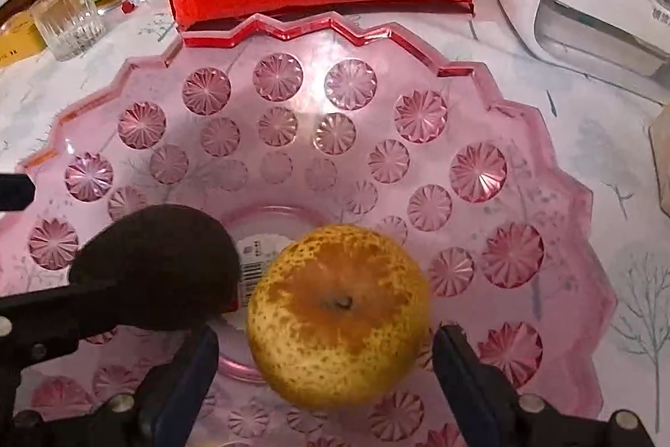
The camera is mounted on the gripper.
[request] From which side should air be blown at the avocado to move it toward the photo's middle, right or left?
[reply] left
[request] Packing a shelf left to right in the order shown in the photo, does the pear go in after or before the avocado?
[reply] after
